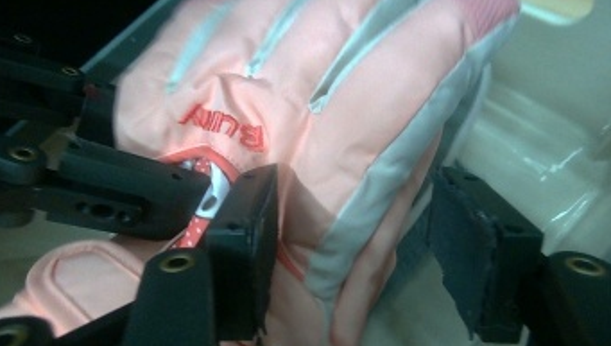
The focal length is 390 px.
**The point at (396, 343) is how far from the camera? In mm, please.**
about 168 millimetres

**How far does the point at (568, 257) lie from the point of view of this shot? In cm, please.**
about 6.7 centimetres

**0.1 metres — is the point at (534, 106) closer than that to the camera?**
nope

